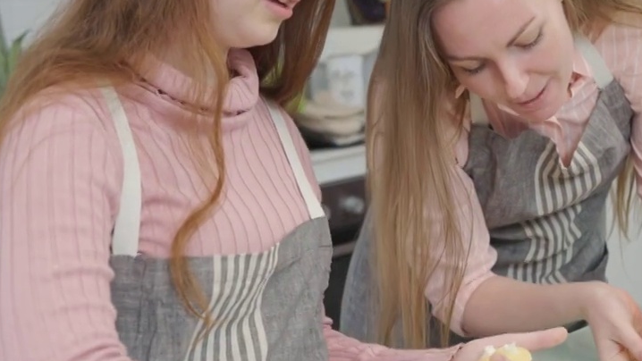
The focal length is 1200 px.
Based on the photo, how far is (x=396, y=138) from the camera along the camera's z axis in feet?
5.47

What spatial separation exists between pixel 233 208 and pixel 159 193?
0.34ft

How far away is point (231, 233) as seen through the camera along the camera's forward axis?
4.01 feet

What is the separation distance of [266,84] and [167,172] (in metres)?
0.25

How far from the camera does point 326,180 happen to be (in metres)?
3.13

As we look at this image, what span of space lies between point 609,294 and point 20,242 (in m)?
0.76

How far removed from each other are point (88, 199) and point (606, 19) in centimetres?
102

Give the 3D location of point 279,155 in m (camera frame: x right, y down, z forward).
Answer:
(-0.05, -0.03, 1.35)

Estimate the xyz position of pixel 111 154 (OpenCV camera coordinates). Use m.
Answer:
(-0.19, -0.02, 1.08)

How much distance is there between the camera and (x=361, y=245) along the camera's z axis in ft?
6.50

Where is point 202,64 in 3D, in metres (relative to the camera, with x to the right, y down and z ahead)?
(-0.12, -0.11, 1.19)

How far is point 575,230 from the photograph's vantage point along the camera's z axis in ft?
6.11

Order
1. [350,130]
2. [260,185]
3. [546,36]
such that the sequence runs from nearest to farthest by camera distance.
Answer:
[260,185] < [546,36] < [350,130]

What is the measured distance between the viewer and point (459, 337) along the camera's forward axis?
5.87 feet

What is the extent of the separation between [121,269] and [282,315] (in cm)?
22

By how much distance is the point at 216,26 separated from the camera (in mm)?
1183

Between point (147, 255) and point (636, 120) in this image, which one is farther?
point (636, 120)

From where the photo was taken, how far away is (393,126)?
5.48ft

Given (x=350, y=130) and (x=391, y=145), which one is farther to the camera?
(x=350, y=130)

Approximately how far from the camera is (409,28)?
1600 mm

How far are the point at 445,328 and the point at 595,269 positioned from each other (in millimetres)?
357

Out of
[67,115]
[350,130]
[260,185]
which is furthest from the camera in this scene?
[350,130]

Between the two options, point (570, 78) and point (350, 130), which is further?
point (350, 130)
